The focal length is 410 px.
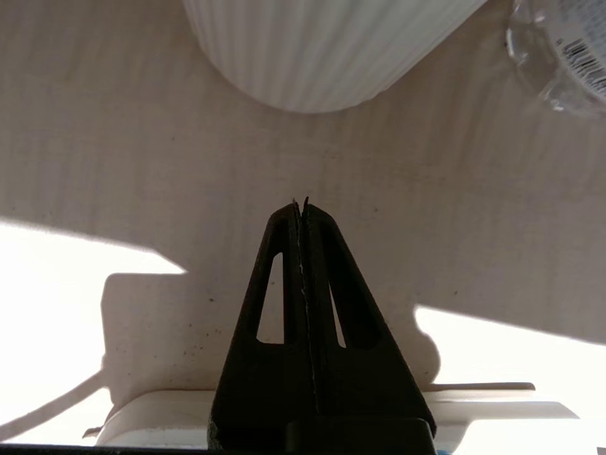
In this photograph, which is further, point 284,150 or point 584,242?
point 584,242

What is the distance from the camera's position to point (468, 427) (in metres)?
0.16

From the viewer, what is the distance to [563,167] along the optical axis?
0.660 feet

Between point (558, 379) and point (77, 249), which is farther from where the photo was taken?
point (558, 379)

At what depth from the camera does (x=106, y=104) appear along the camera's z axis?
6.33 inches

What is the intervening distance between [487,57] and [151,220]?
0.16 m

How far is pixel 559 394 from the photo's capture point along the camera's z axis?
0.20m

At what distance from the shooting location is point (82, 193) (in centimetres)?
15.9

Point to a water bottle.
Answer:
[585, 57]

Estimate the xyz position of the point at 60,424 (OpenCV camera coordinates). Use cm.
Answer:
(-9.7, 7.9, 15.7)

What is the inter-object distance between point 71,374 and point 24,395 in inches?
0.78

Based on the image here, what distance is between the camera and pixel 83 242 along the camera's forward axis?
0.16m

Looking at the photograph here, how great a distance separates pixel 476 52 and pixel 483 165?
0.05m

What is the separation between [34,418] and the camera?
0.15 metres

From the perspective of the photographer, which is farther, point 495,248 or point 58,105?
point 495,248

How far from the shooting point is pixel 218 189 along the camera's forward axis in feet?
0.56

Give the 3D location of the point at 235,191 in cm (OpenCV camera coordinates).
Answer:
(-2.9, -1.5, 17.1)

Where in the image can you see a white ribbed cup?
[326,50]

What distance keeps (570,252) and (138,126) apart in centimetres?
19.8
